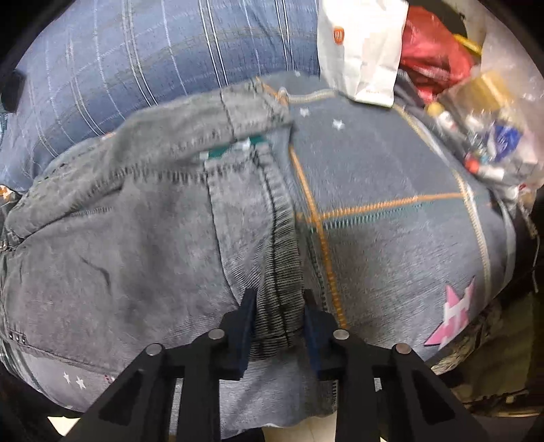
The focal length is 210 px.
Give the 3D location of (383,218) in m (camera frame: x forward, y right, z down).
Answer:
(0.171, 0.096, -0.015)

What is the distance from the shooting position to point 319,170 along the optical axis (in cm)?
19.9

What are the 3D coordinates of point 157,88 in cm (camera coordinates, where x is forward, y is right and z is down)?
(32.5, -26.3, -32.8)

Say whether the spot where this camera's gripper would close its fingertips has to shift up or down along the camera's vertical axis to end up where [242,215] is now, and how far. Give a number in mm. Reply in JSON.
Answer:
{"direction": "up", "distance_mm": 51}

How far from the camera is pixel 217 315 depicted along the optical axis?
0.13m

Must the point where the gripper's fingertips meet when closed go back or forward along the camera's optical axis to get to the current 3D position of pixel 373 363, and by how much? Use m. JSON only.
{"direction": "back", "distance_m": 0.069}

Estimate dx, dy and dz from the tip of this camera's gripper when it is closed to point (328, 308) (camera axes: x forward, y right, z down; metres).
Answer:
(0.008, 0.036, 0.014)

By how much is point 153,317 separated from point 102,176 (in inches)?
6.93

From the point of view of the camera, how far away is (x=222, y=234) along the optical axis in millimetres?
148

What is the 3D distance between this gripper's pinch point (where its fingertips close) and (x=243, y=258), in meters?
0.03

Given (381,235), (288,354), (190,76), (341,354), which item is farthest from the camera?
(190,76)

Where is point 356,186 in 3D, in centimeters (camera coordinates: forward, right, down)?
(19.0, 7.8, -4.8)

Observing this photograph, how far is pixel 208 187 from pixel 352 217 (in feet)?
0.41

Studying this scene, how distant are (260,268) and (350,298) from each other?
69mm

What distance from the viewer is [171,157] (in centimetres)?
18.4

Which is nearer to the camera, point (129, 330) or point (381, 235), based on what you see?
point (129, 330)

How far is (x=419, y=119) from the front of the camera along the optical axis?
26.7 cm

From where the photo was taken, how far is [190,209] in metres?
0.16

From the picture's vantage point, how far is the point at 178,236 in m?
0.15

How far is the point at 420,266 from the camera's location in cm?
14.7

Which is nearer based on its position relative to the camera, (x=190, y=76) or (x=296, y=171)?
(x=296, y=171)

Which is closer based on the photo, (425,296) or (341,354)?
(341,354)

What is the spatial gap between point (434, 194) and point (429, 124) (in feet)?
0.60

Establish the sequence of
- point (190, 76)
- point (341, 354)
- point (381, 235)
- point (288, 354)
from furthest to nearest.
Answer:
point (190, 76) > point (381, 235) > point (288, 354) > point (341, 354)

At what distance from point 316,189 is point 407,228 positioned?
0.09 metres

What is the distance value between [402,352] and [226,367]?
0.07 meters

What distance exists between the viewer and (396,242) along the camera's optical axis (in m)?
0.16
